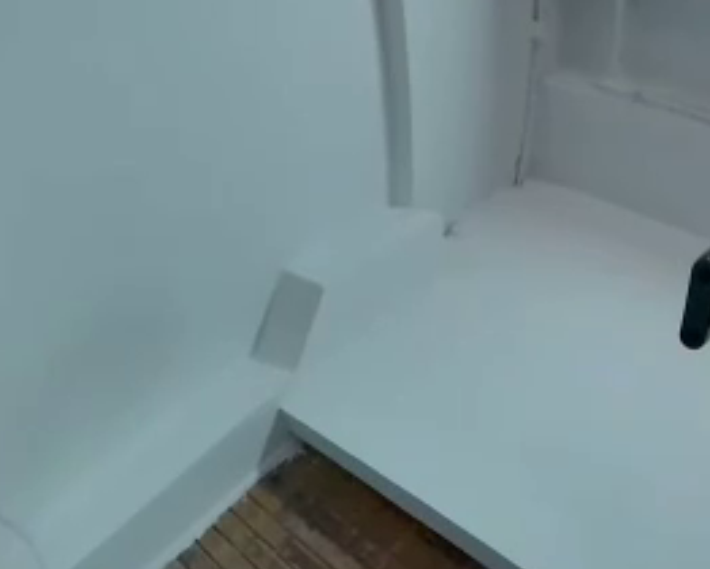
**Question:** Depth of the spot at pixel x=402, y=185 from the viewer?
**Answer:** 120.0 centimeters

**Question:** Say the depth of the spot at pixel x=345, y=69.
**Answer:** 94.4 centimeters

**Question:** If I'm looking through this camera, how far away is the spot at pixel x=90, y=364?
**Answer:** 60.5 centimeters

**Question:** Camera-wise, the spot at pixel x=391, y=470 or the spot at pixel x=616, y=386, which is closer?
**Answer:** The spot at pixel x=391, y=470

